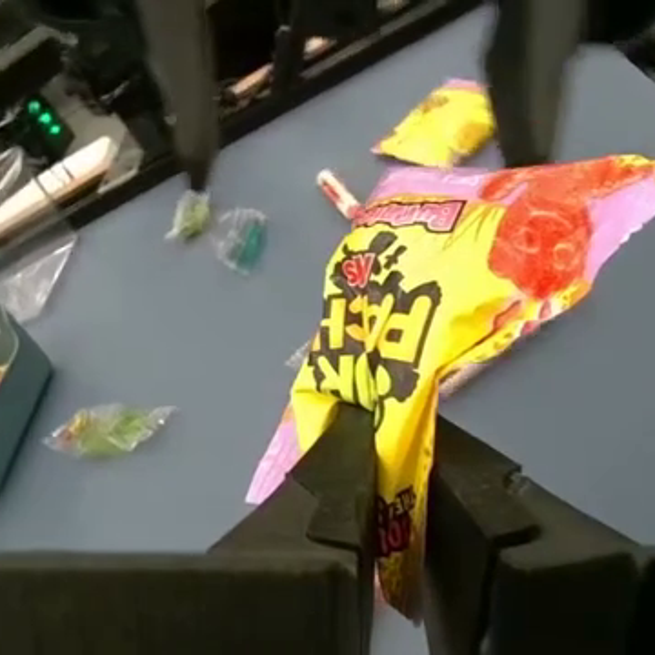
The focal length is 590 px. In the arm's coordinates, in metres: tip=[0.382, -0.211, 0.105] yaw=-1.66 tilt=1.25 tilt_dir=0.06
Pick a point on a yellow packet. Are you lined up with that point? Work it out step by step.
Yellow packet: pixel (444, 128)
Where the gripper would land if it went straight down: (380, 436)
Offset right in the image ≈ 0.035 m
Offset up in the image ≈ 0.311 m
Image right, in the arm's axes = (cos(yaw), sin(yaw)) = (cos(-1.66), sin(-1.66)) = (-0.089, -0.996)
Image up, in the arm's axes = (-sin(yaw), cos(yaw)) = (0.996, -0.089)
Move = offset right · image right + offset up · image up = 0.035 · (-0.089, -0.996) + 0.311 · (0.996, -0.089) = (0.307, -0.063) m
Goal = tip + move = (0.382, -0.211) + (0.307, -0.063) = (0.689, -0.274) m
Length of the move = √(0.307² + (-0.063)²) = 0.313 m
Lined up (within 0.02 m)? 0.313 ≥ 0.02, so no
